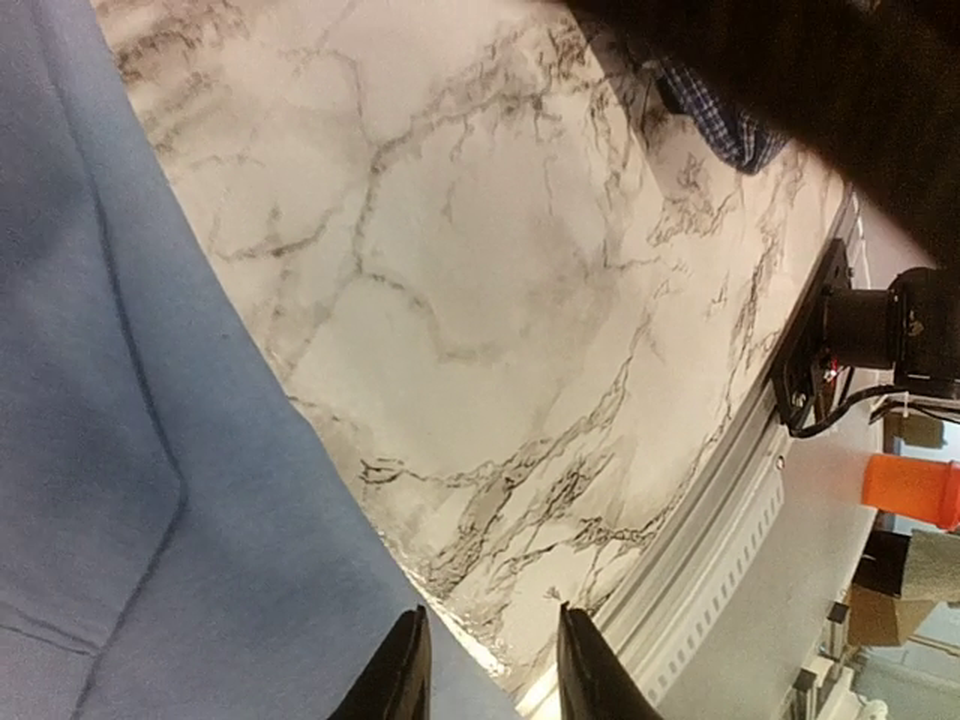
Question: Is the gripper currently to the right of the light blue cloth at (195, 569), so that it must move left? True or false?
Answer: true

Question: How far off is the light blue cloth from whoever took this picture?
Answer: 0.108 m

